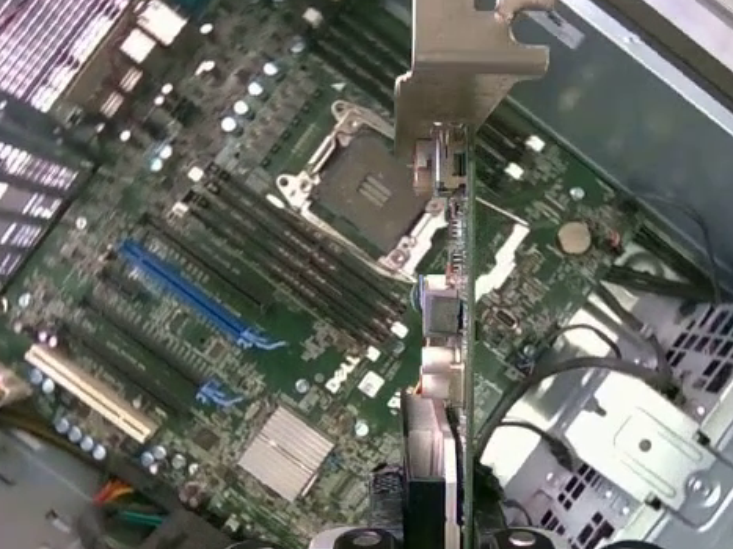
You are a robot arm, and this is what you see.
How far back from the lens is the point at x=96, y=174, in centimeters? No need to be exact. Digits only. Answer: 39
How far back from the lens is the point at x=423, y=44, in centimeters? No need to be exact. Digits only. Answer: 11
How far back from the lens is the point at x=109, y=289, in centimeters? No need to be exact. Digits only. Answer: 38
How far back from the lens is the point at x=346, y=119, in centimeters? No need to be exact. Digits only. Answer: 38
How far back from the lens is the point at x=40, y=225, in centimeters? No need to be exact. Digits only. Answer: 37
How far back from the lens is the point at x=421, y=502, in centimeters? No need to be exact. Digits only. Answer: 13
